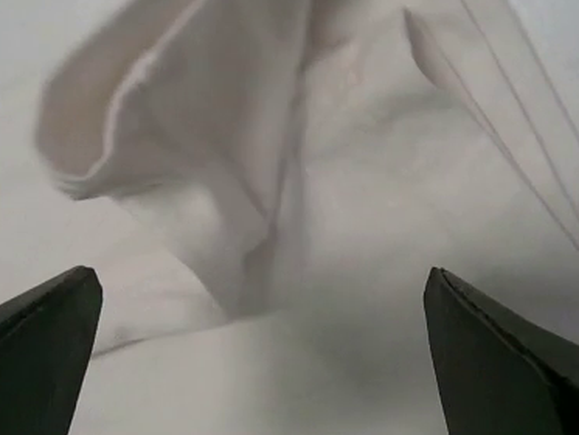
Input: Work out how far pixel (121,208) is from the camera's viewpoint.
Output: 23.0 centimetres.
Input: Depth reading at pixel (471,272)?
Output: 19.4 centimetres.
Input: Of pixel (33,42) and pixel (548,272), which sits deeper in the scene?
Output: Pixel (33,42).
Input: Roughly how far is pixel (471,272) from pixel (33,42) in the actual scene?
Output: 18.3 centimetres.
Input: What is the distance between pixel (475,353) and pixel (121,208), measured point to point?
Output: 15.5 centimetres.
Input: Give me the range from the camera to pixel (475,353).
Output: 11.3 centimetres.
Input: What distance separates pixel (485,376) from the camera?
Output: 10.8 centimetres.
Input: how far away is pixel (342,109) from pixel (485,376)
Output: 11.2 centimetres.
